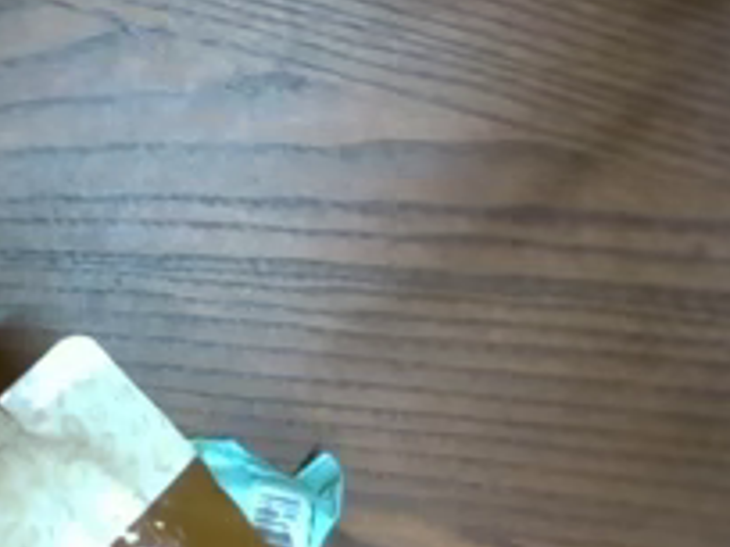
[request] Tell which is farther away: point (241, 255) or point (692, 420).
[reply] Point (692, 420)
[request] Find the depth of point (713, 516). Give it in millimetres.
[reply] About 409 millimetres
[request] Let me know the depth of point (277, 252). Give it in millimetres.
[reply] About 345 millimetres
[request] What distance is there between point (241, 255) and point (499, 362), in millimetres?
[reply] About 89 millimetres
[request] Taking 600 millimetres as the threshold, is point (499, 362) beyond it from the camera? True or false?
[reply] False
